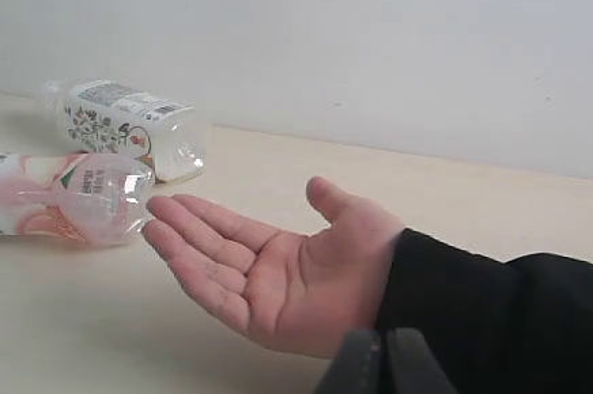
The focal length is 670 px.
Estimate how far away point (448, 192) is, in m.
0.635
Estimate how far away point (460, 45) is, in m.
0.653
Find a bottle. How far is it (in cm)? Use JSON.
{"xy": [101, 116], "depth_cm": 58.8}
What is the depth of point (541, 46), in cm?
64.2
